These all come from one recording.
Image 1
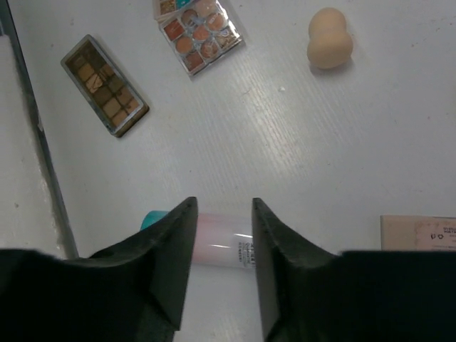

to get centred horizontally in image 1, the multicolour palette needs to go right.
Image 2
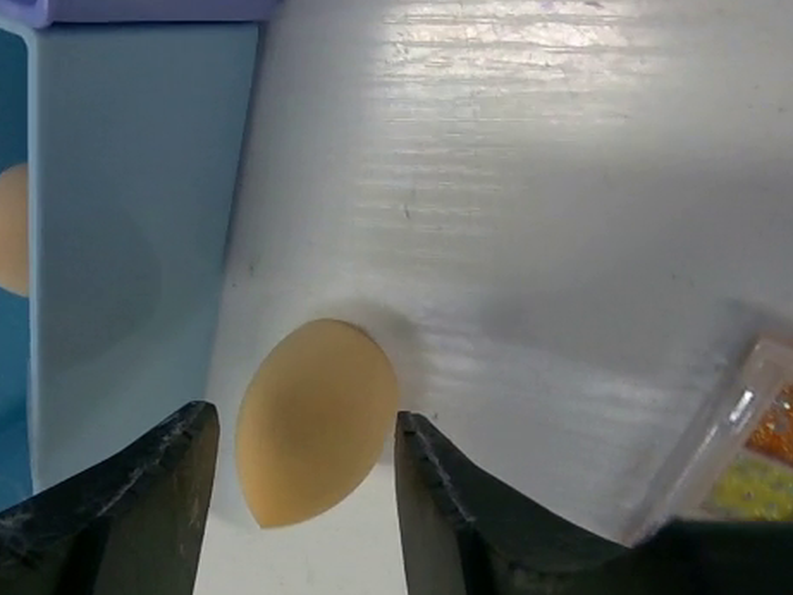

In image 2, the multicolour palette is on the right.
